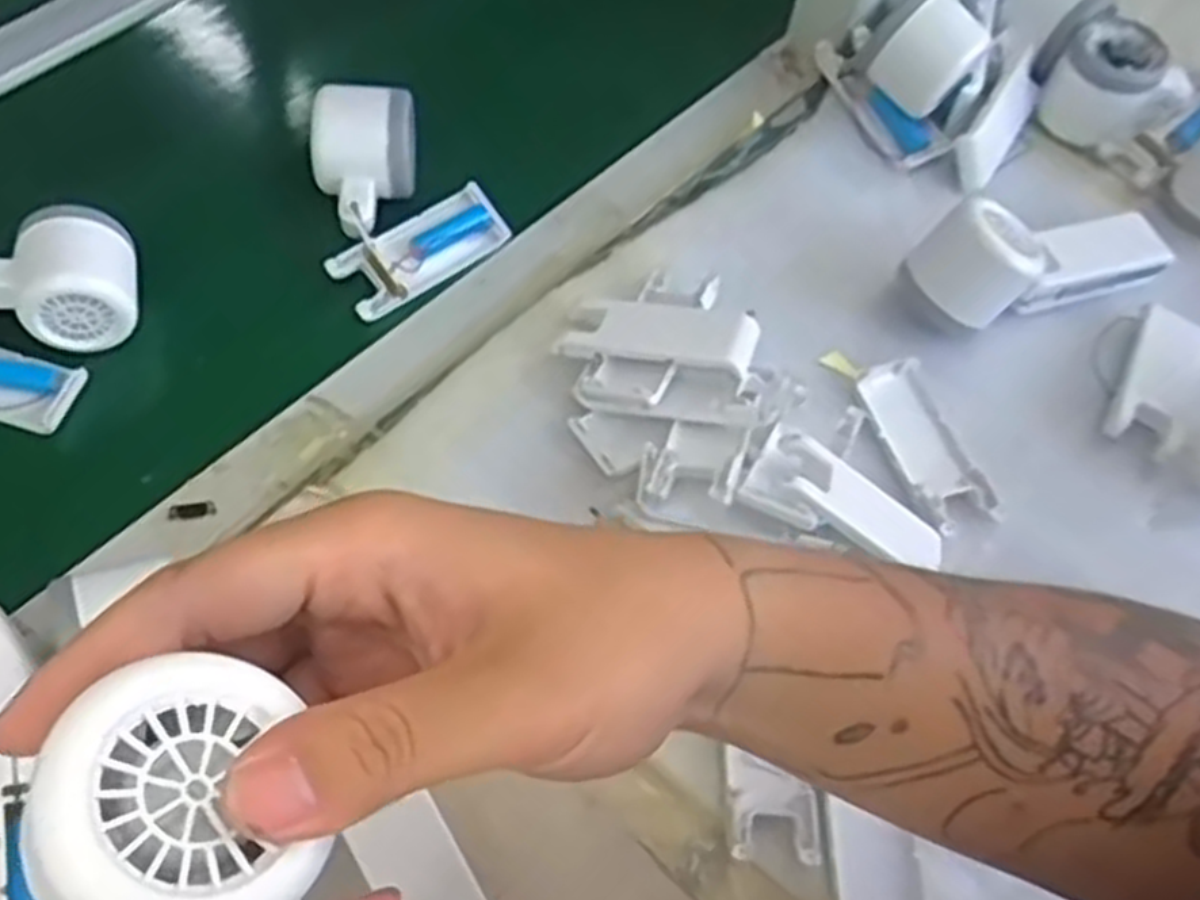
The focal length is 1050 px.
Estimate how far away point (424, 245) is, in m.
0.561
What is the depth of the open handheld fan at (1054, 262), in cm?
58.6
